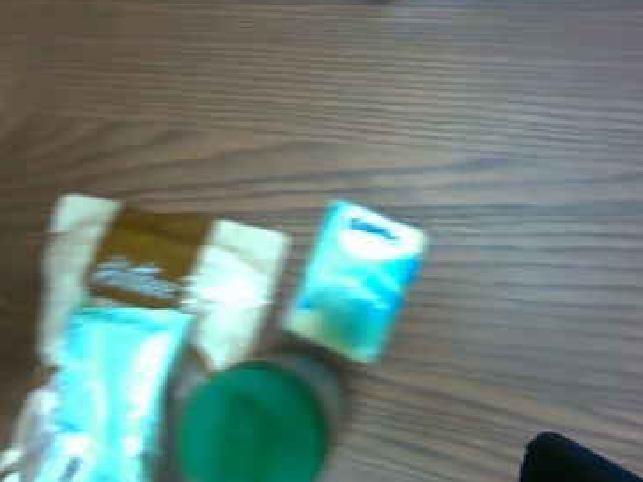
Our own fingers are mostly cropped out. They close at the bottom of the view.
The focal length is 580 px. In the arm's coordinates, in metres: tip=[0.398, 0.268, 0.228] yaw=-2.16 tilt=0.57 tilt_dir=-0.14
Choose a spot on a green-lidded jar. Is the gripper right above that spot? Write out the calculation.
Green-lidded jar: pixel (259, 427)
Where the gripper would land: (360, 349)
Gap right in the image ≈ -0.038 m
Gap up in the image ≈ -0.029 m
Image right, in the arm's axes = (cos(yaw), sin(yaw)) = (cos(-2.16), sin(-2.16)) = (-0.556, -0.831)
Image up, in the arm's axes = (-sin(yaw), cos(yaw)) = (0.831, -0.556)
Move = gap right × image right + gap up × image up = -0.038 × (-0.556, -0.831) + (-0.029) × (0.831, -0.556) = (-0.003, 0.048) m
Target = tip + move = (0.398, 0.268) + (-0.003, 0.048) = (0.395, 0.316) m
Length of the move = √((-0.003)² + 0.048²) = 0.048 m
Lined up (within 0.02 m)? 0.048 ≥ 0.02, so no
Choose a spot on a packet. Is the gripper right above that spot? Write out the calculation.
Packet: pixel (160, 279)
Where the gripper would land: (360, 349)
Gap right in the image ≈ -0.112 m
Gap up in the image ≈ 0.036 m
Image right, in the arm's axes = (cos(yaw), sin(yaw)) = (cos(-2.16), sin(-2.16)) = (-0.556, -0.831)
Image up, in the arm's axes = (-sin(yaw), cos(yaw)) = (0.831, -0.556)
Move = gap right × image right + gap up × image up = -0.112 × (-0.556, -0.831) + 0.036 × (0.831, -0.556) = (0.092, 0.073) m
Target = tip + move = (0.398, 0.268) + (0.092, 0.073) = (0.490, 0.341) m
Length of the move = √(0.092² + 0.073²) = 0.117 m
Lined up (within 0.02 m)? 0.117 ≥ 0.02, so no
